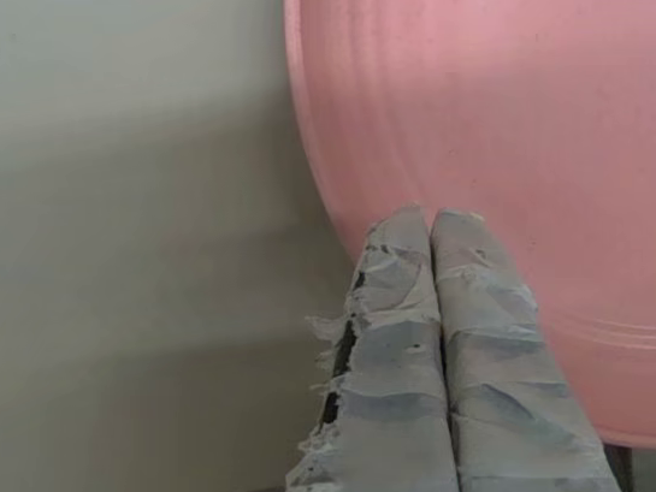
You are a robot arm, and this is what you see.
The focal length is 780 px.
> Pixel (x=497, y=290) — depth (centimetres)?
11.6 cm
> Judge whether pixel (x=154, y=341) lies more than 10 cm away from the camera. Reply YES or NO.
YES
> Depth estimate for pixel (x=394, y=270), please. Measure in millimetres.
121 mm
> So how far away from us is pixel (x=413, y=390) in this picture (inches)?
3.8 in
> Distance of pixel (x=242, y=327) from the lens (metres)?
0.195 m
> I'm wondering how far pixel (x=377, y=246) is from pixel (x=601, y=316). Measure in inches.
3.7 in
